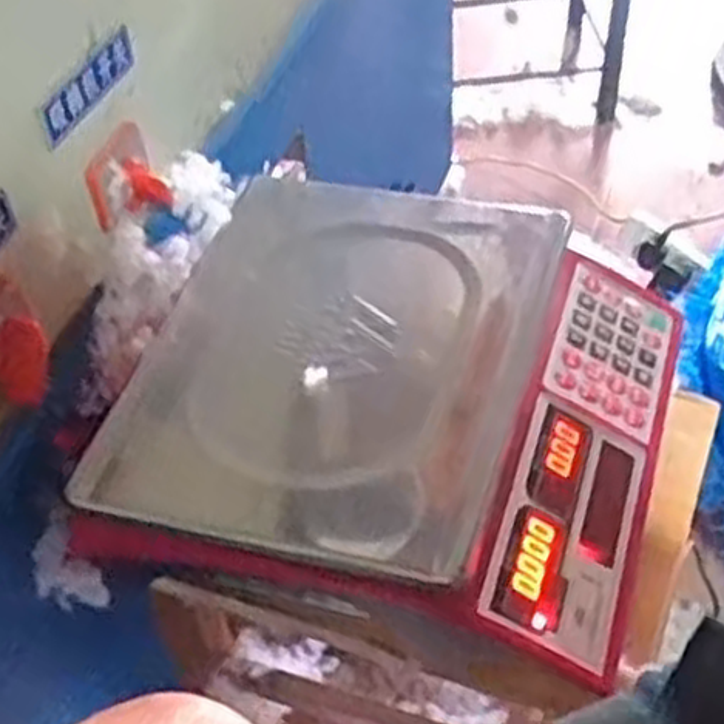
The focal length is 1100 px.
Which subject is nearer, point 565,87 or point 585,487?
point 585,487

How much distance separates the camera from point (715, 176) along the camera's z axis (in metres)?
1.627

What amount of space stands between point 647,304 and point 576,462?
0.147 meters

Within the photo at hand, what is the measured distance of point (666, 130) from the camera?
1.684 meters

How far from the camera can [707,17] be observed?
1.680m

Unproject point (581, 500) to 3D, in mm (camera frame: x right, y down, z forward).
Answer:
(128, 81, 637)

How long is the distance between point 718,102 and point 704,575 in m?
0.844

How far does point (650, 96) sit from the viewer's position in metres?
1.702

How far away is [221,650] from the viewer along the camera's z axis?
793mm

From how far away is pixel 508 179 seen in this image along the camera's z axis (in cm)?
154.9

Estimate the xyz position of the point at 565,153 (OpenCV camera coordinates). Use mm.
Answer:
(307, -313, 1668)

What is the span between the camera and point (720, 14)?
1678mm

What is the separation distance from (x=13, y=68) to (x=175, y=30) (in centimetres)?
17.2

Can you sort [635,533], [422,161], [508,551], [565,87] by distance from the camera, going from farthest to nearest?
[565,87] > [422,161] > [635,533] > [508,551]

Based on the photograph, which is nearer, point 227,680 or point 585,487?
point 585,487

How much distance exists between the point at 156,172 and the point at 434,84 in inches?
31.18

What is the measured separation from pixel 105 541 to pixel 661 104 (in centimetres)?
133.1

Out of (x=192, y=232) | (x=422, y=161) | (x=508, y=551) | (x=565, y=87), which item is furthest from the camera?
(x=565, y=87)

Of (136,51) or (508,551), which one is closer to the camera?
(508,551)

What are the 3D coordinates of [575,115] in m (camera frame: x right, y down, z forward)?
(0.328, -0.380, 1.710)

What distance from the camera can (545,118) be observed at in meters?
1.708

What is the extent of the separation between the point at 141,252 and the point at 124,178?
4.9 cm

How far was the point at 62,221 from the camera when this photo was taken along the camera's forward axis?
0.638 m
